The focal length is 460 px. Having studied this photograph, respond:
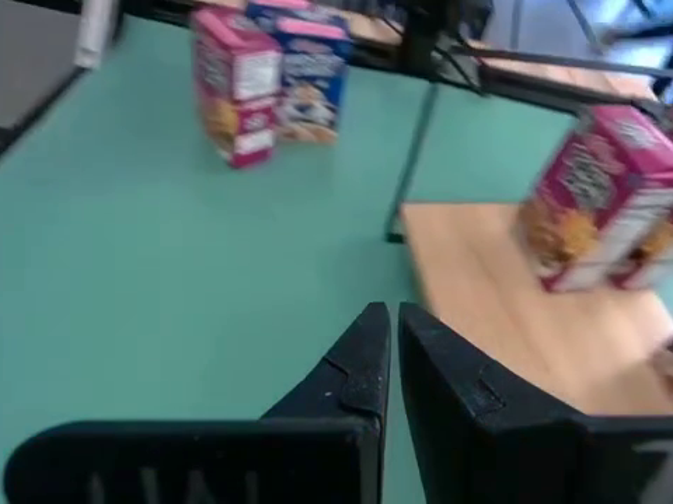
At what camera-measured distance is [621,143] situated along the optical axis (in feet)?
0.868

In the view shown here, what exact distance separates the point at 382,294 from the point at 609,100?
1.652 ft

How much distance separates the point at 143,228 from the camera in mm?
384

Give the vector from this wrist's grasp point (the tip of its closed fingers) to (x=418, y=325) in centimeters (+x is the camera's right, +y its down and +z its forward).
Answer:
(0.0, -0.4, -1.8)

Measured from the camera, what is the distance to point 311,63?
0.416m

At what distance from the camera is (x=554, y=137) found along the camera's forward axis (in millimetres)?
557

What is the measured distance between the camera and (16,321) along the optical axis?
31.8 cm

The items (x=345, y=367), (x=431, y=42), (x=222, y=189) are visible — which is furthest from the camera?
(x=431, y=42)

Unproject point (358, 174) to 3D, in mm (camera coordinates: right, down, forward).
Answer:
(23, -79, 466)

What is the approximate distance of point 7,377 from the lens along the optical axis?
0.294 m

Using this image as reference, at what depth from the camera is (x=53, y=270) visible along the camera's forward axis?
0.347 m

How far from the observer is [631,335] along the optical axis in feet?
1.058

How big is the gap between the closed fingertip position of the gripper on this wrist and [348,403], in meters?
0.049

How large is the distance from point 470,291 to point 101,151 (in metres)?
0.356

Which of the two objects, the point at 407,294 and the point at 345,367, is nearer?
the point at 345,367

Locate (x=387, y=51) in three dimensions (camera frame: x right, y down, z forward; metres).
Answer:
(0.070, -0.274, 0.617)

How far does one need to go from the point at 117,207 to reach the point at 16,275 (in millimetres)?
90

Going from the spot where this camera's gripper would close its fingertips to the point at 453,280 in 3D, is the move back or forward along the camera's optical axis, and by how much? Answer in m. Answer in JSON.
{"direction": "forward", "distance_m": 0.226}

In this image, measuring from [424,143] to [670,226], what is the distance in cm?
27.1

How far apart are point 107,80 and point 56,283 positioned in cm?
27.3

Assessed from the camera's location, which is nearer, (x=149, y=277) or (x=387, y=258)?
(x=149, y=277)

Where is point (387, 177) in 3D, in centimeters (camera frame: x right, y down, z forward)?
(5.3, -7.7, 46.8)

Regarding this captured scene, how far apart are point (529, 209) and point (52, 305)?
0.358 meters

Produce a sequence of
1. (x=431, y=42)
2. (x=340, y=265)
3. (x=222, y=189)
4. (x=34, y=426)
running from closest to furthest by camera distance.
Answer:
(x=34, y=426)
(x=340, y=265)
(x=222, y=189)
(x=431, y=42)

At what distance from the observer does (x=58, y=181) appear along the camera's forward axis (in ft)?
1.328

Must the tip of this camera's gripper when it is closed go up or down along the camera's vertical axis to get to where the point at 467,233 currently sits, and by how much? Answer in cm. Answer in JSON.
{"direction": "up", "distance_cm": 3.4}

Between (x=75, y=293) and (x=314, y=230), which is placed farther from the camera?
(x=314, y=230)
